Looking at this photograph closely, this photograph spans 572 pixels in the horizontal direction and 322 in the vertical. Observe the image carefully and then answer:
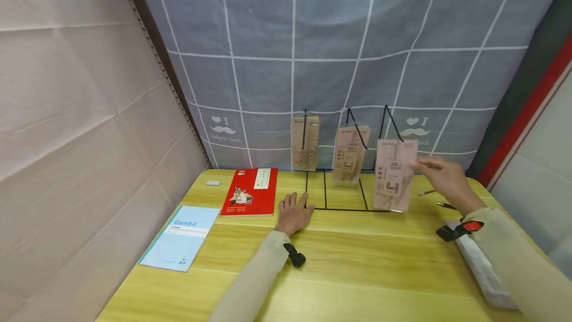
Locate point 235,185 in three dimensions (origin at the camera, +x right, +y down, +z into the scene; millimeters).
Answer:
(-186, 101, 752)

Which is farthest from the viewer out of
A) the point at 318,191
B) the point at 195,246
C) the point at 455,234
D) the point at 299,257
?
the point at 318,191

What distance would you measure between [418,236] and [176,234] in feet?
2.190

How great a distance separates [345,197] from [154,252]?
0.579m

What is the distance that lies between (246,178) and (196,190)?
0.185 m

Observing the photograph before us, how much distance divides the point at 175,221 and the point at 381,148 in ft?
2.093

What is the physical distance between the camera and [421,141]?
67.6cm

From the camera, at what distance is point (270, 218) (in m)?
0.635

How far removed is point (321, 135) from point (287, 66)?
307 millimetres

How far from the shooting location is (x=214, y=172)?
2.777 feet

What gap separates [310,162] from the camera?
695 mm

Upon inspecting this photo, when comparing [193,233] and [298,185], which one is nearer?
[193,233]

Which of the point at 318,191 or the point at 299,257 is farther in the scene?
the point at 318,191

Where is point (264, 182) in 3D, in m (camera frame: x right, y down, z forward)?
(-0.082, 0.089, 0.754)

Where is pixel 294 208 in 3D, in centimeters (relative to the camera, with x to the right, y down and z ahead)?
(2.2, 15.8, 62.1)

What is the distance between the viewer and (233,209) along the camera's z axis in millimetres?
666

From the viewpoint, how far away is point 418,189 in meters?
0.684

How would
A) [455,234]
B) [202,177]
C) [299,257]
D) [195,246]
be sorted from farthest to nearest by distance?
[202,177] → [195,246] → [299,257] → [455,234]

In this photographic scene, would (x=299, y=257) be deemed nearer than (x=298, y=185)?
Yes

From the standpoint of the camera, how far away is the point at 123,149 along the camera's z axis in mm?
504

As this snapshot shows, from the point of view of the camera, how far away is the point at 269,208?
656 millimetres

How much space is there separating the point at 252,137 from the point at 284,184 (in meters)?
0.213

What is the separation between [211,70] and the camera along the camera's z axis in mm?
575
